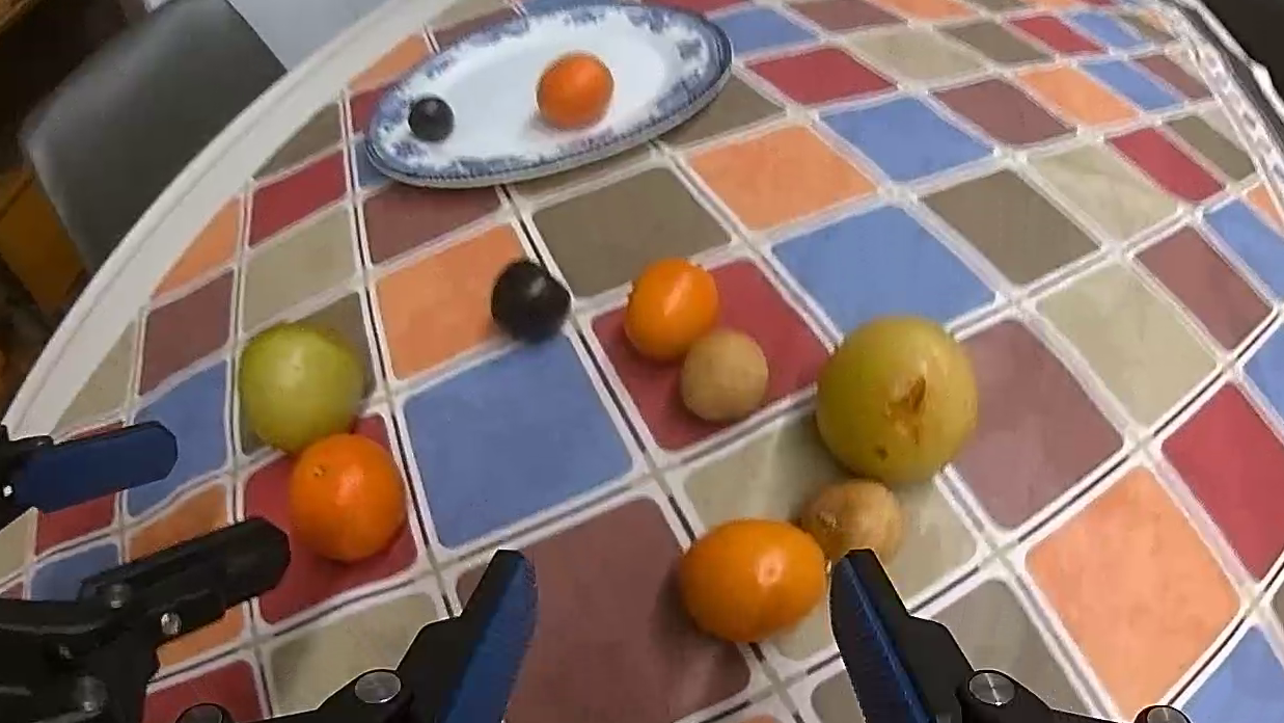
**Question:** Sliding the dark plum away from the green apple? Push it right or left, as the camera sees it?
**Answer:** right

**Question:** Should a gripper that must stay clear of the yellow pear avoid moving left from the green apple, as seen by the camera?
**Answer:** no

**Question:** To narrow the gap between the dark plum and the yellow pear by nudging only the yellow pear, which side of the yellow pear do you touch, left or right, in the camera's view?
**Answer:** right

